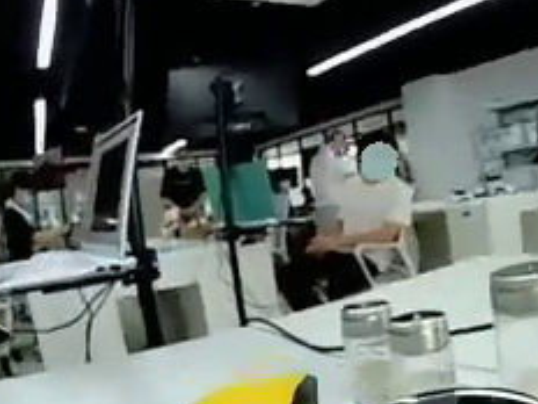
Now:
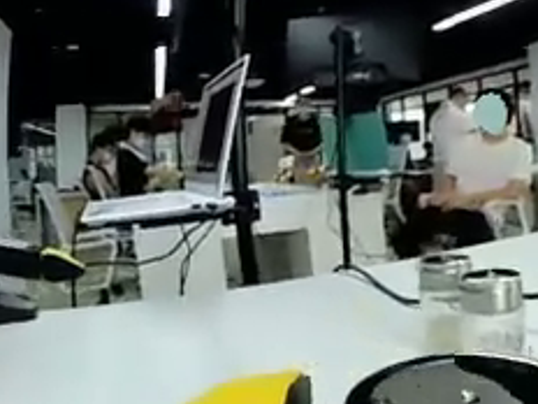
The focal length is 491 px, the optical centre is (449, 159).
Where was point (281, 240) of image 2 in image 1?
[175, 296]
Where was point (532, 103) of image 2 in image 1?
[408, 142]
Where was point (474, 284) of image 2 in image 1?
[402, 327]
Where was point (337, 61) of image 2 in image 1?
[218, 111]
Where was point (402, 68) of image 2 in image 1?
[281, 115]
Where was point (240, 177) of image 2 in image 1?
[137, 235]
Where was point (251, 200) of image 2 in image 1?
[149, 259]
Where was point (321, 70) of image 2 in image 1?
[202, 121]
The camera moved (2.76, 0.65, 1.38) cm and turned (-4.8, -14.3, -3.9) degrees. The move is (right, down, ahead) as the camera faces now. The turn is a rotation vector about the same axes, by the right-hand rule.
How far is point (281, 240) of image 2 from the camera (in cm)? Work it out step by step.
Same point in image 1: (175, 296)
Lens distortion: too large to triangulate
Depth by eye: about 228.8 cm
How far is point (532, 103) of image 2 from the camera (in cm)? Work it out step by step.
Same point in image 1: (408, 142)
Lens distortion: small
Corrected for the turn = (408, 142) rotated by (4.8, 14.3, 3.9) degrees = (534, 101)
Disparity in x = 534 - 532 = 2 px, too small to triangulate
Depth by eye: about 586.0 cm
